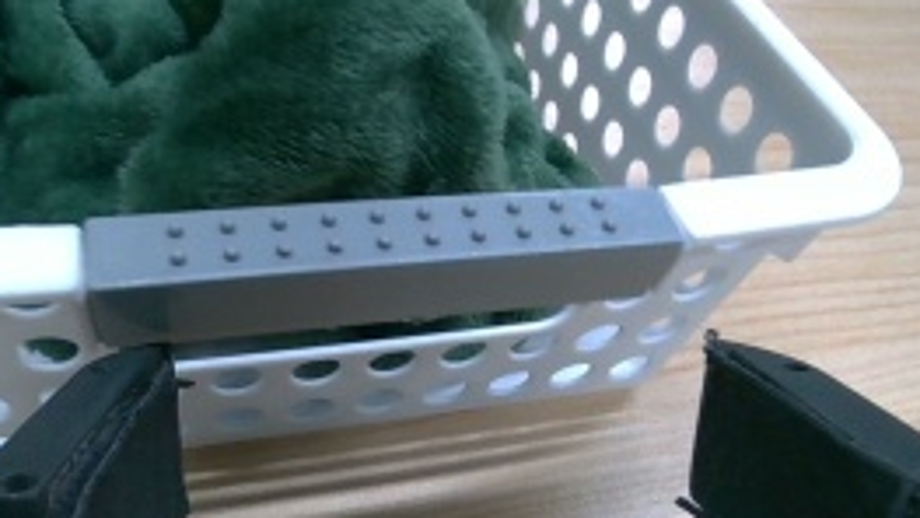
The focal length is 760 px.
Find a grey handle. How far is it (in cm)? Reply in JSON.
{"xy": [383, 257], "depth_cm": 9.8}
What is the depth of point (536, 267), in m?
0.10
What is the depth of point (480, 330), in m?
0.14
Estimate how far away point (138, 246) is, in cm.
9.4
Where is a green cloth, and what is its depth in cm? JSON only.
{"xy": [232, 68], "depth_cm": 11.0}
